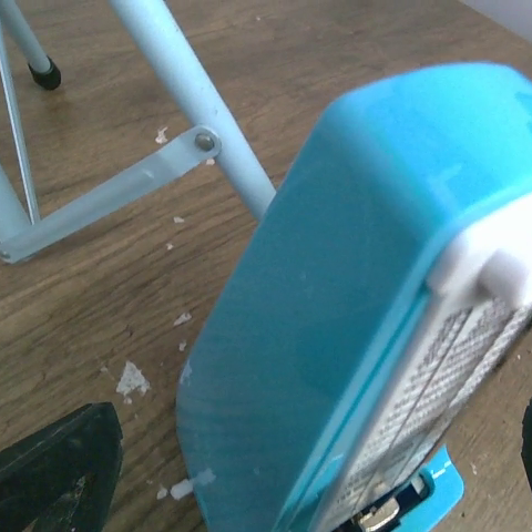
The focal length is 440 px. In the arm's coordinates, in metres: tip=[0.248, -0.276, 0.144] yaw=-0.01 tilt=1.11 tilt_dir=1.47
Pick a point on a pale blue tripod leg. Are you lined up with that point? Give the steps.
Pale blue tripod leg: at (147, 19)
Going straight down, the gripper lands at: (320, 427)
Gap right in the image ~ -0.054 m
Gap up in the image ~ 0.091 m
Image right, in the arm's axes = (cos(yaw), sin(yaw)) = (cos(-0.01), sin(-0.01)) = (1.000, -0.010)
Image up, in the arm's axes = (-sin(yaw), cos(yaw)) = (0.010, 1.000)
Move = gap right * image right + gap up * image up = -0.054 * (1.000, -0.010) + 0.091 * (0.010, 1.000) = (-0.053, 0.092) m
New position = tip + move = (0.248, -0.276) + (-0.053, 0.092) = (0.195, -0.184) m
Distance to move = sqrt((-0.053)**2 + 0.092**2) = 0.106 m
Lined up (within 0.02 m)? 0.106 >= 0.02, so no
